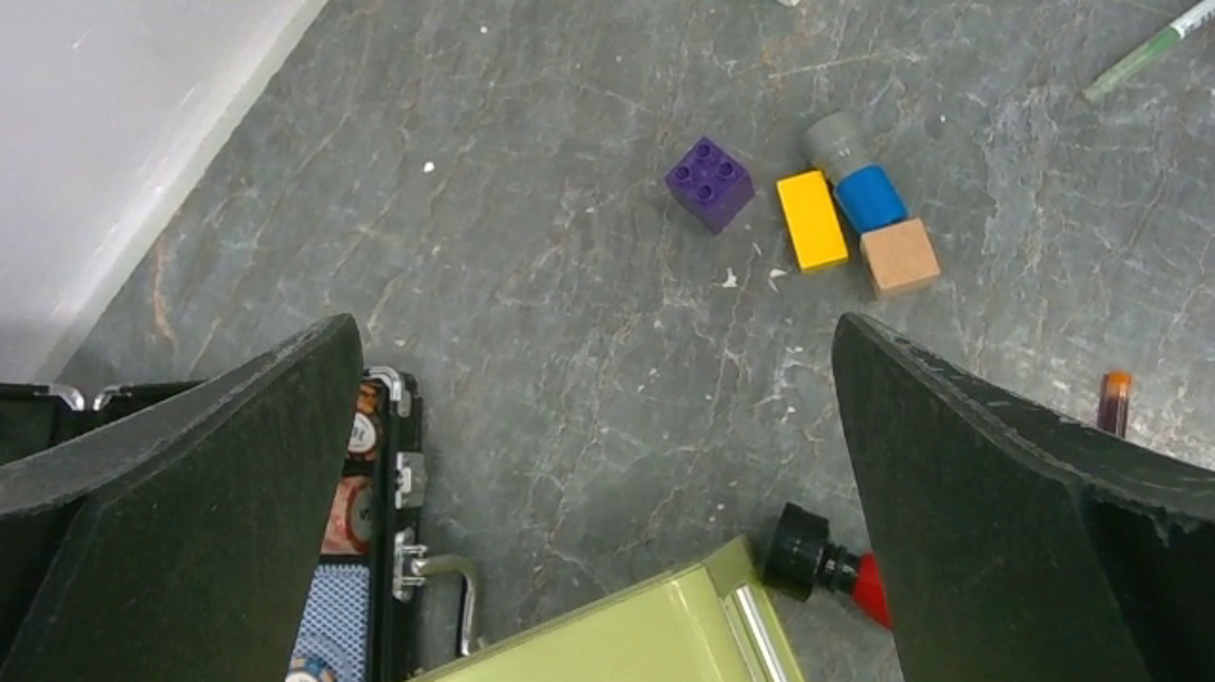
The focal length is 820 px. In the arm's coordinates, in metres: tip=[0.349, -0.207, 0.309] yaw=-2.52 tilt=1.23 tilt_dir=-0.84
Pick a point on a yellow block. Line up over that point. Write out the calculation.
Yellow block: at (803, 192)
Where the gripper would land: (768, 449)
Offset right in the picture ≈ 0.029 m
Offset up in the picture ≈ 0.131 m
Picture right, in the arm's axes = (cos(yaw), sin(yaw)) = (cos(-2.52), sin(-2.52)) = (-0.813, -0.582)
Picture up, in the arm's axes = (-sin(yaw), cos(yaw)) = (0.582, -0.813)
Move = offset right × picture right + offset up × picture up = 0.029 × (-0.813, -0.582) + 0.131 × (0.582, -0.813) = (0.053, -0.123) m
New position = tip + move = (0.349, -0.207) + (0.053, -0.123) = (0.402, -0.330) m
Length of the move = √(0.053² + (-0.123)²) = 0.134 m
Lined up before moving (within 0.02 m)? 0.134 ≥ 0.02, so no
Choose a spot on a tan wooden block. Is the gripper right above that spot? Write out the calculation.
Tan wooden block: at (898, 249)
Where the gripper would land: (768, 449)
Offset right in the picture ≈ 0.072 m
Offset up in the picture ≈ 0.090 m
Picture right, in the arm's axes = (cos(yaw), sin(yaw)) = (cos(-2.52), sin(-2.52)) = (-0.813, -0.582)
Picture up, in the arm's axes = (-sin(yaw), cos(yaw)) = (0.582, -0.813)
Move = offset right × picture right + offset up × picture up = 0.072 × (-0.813, -0.582) + 0.090 × (0.582, -0.813) = (-0.006, -0.115) m
New position = tip + move = (0.349, -0.207) + (-0.006, -0.115) = (0.343, -0.322) m
Length of the move = √((-0.006)² + (-0.115)²) = 0.115 m
Lined up (within 0.02 m)? 0.115 ≥ 0.02, so no
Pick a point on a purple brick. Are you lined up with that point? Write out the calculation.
Purple brick: at (708, 179)
Where the gripper would land: (768, 449)
Offset right in the picture ≈ -0.018 m
Offset up in the picture ≈ 0.133 m
Picture right, in the arm's axes = (cos(yaw), sin(yaw)) = (cos(-2.52), sin(-2.52)) = (-0.813, -0.582)
Picture up, in the arm's axes = (-sin(yaw), cos(yaw)) = (0.582, -0.813)
Move = offset right × picture right + offset up × picture up = -0.018 × (-0.813, -0.582) + 0.133 × (0.582, -0.813) = (0.092, -0.098) m
New position = tip + move = (0.349, -0.207) + (0.092, -0.098) = (0.441, -0.305) m
Length of the move = √(0.092² + (-0.098)²) = 0.134 m
Lined up (within 0.02 m)? 0.134 ≥ 0.02, so no
